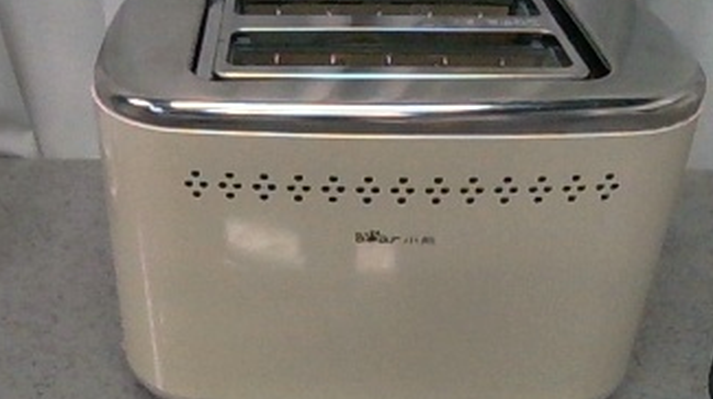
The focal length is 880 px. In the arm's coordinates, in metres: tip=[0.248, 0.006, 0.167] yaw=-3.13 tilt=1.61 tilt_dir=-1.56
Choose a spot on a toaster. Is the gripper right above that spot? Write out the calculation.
Toaster: pixel (395, 209)
Where the gripper would land: below the image
Gap right in the image ≈ 0.041 m
Gap up in the image ≈ 0.210 m
Image right, in the arm's axes = (cos(yaw), sin(yaw)) = (cos(-3.13), sin(-3.13)) = (-1.000, -0.012)
Image up, in the arm's axes = (-sin(yaw), cos(yaw)) = (0.012, -1.000)
Move = gap right * image right + gap up * image up = 0.041 * (-1.000, -0.012) + 0.210 * (0.012, -1.000) = (-0.038, -0.210) m
Goal = tip + move = (0.248, 0.006) + (-0.038, -0.210) = (0.210, -0.204) m
Length of the move = sqrt((-0.038)^2 + (-0.210)^2) = 0.213 m
Lined up (within 0.02 m)? 0.213 >= 0.02, so no
